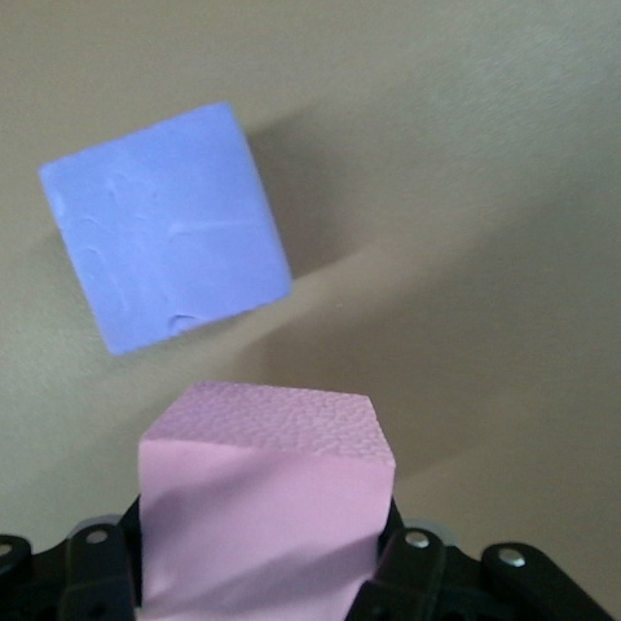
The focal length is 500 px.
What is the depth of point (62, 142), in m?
0.197
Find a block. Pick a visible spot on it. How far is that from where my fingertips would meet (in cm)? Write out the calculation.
Where the fingertips would meet: pixel (270, 505), depth ~ 16.4 cm
Block: pixel (267, 481), depth ~ 11.1 cm
Forward = object depth - fingertip depth = 11.1 - 16.4 = -5.3 cm
Right of the fingertips ~ 0.3 cm
Down from the fingertips ~ -2.5 cm
Straight-line distance = sqrt(forward**2 + right**2 + down**2) = sqrt((-5.3)**2 + 0.3**2 + (-2.5)**2) = 5.9 cm
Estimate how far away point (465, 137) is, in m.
0.199
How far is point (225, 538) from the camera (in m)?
0.113
